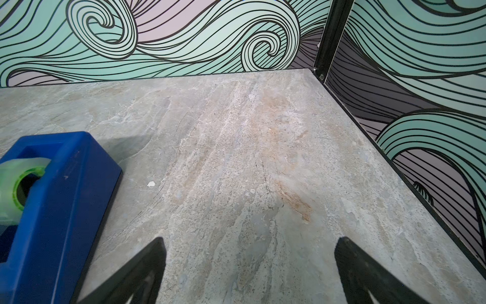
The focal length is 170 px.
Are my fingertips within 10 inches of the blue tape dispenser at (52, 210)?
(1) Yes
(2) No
(1) Yes
